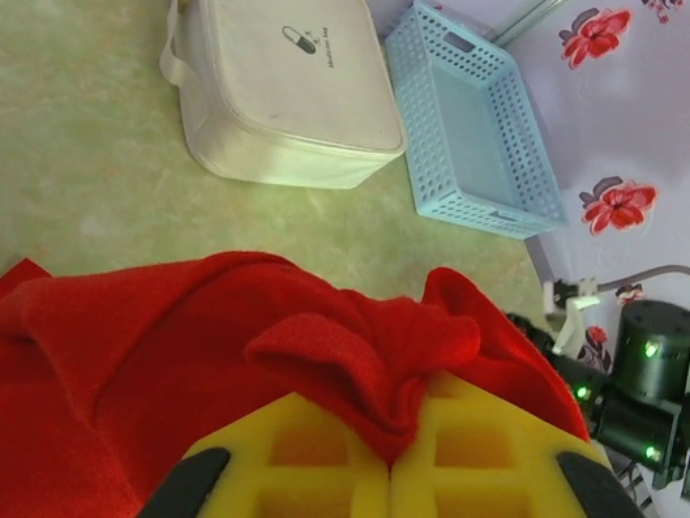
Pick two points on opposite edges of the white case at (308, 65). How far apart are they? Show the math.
Actual size ≈ 24.5 cm
Edges: (166, 42), (388, 79)
Size in pixels = √((388 - 166)² + (79 - 42)²) = 225 px
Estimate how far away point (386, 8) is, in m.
0.790
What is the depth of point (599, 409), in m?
0.407
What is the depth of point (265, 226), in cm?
51.7
